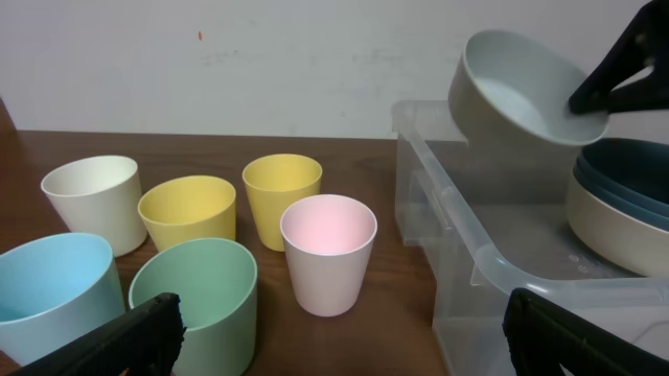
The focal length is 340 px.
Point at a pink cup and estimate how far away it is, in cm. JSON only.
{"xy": [328, 220], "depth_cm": 30.4}
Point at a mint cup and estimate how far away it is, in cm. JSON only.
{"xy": [205, 271], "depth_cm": 25.3}
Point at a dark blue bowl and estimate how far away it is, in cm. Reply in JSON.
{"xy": [623, 163], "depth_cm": 36.9}
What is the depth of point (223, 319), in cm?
19.1
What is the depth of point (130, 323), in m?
0.074
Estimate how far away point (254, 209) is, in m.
0.326
